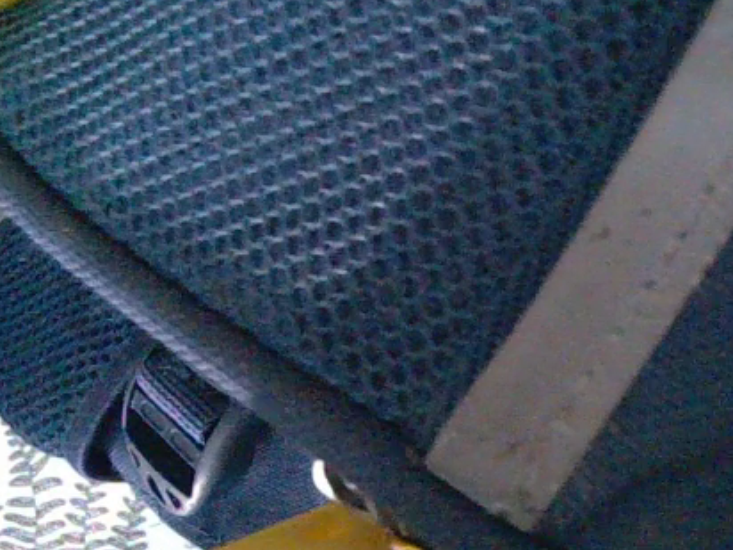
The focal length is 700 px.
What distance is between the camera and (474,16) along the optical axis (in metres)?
0.07

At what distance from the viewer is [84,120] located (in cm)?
8.0

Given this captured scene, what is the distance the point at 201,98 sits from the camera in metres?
0.07

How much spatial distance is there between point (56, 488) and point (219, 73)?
18.5cm

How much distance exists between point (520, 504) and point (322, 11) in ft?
0.17

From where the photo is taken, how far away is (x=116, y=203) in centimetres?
7.8

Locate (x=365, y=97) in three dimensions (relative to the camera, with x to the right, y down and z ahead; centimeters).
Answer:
(0.0, -1.7, 6.8)

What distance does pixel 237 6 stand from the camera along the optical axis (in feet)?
0.24

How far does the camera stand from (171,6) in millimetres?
77

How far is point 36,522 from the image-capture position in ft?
0.71

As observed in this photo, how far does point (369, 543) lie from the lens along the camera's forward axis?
0.254 ft

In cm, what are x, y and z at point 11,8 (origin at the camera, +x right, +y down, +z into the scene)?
(-4.0, -3.1, 8.3)

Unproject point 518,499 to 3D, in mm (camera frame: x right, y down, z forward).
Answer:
(14, 21, 64)

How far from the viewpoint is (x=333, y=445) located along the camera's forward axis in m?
0.07
